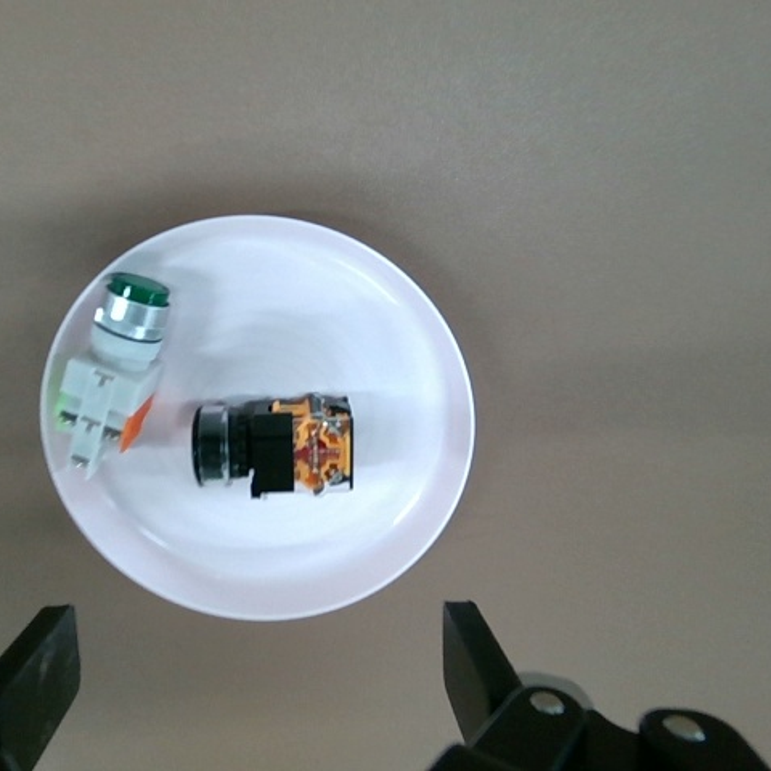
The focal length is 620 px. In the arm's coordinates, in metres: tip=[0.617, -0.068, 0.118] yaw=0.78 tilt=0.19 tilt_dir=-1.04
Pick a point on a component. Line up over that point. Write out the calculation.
Component: pixel (288, 440)
Where the gripper would land: (284, 458)
Error right in the picture ≈ 0.002 m
Error up in the picture ≈ 0.008 m
Picture right, in the arm's axes = (cos(yaw), sin(yaw)) = (cos(0.78), sin(0.78)) = (0.711, 0.703)
Picture up, in the arm's axes = (-sin(yaw), cos(yaw)) = (-0.703, 0.711)
Move = error right * picture right + error up * picture up = 0.002 * (0.711, 0.703) + 0.008 * (-0.703, 0.711) = (-0.004, 0.007) m
Target = tip + move = (0.617, -0.068) + (-0.004, 0.007) = (0.613, -0.061) m
Distance to move = sqrt((-0.004)^2 + 0.007^2) = 0.008 m
Lined up to begin with (within 0.02 m)? 0.008 < 0.02, so yes
